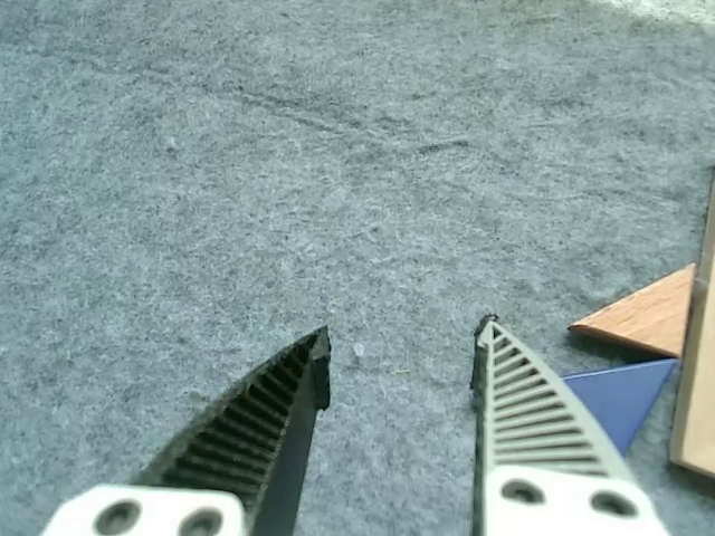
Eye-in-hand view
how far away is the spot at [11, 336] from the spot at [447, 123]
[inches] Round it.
8
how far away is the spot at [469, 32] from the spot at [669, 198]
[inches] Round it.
4
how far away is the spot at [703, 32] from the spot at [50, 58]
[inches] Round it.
12
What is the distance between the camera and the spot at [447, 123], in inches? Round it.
8
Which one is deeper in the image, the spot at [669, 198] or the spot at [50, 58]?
spot at [50, 58]
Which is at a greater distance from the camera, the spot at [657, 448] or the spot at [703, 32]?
spot at [703, 32]
